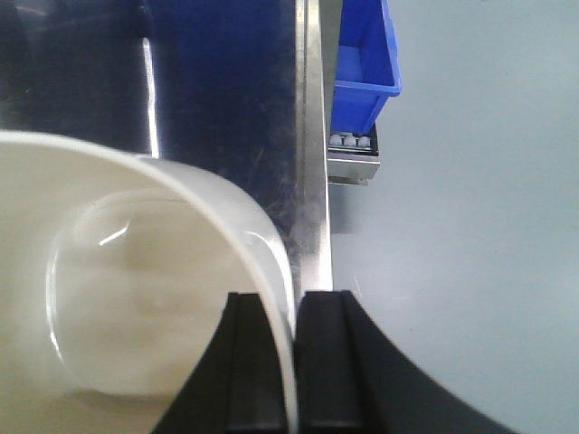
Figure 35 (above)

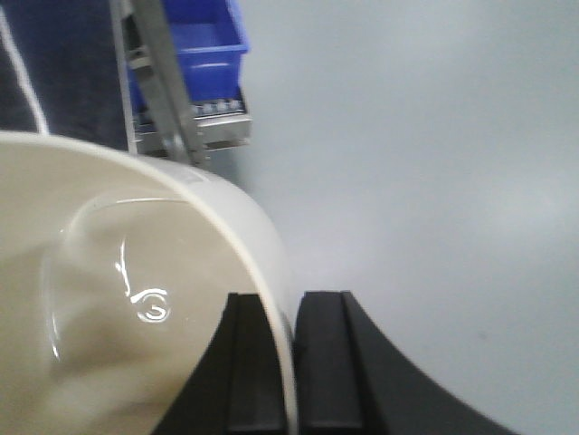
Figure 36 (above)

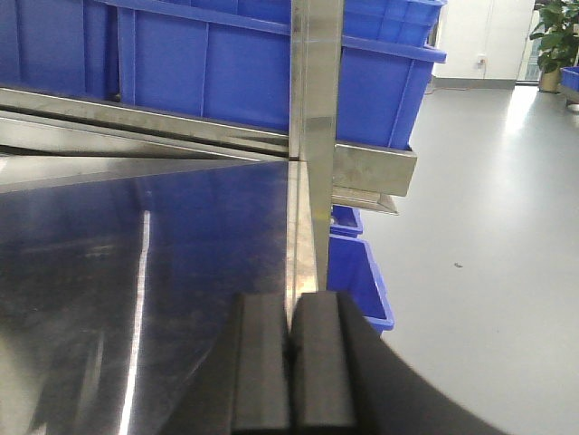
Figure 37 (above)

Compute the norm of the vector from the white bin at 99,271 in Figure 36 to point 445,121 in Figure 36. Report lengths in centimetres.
Roughly 137.5 cm in a straight line.
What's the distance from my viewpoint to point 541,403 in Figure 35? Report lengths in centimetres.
Its depth is about 101.9 cm.
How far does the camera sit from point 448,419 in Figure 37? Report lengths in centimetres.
Around 6.6 cm.
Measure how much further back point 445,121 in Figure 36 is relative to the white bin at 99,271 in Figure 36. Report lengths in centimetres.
Roughly 122.6 cm farther from the camera.
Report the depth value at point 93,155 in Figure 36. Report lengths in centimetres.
11.1 cm, roughly.
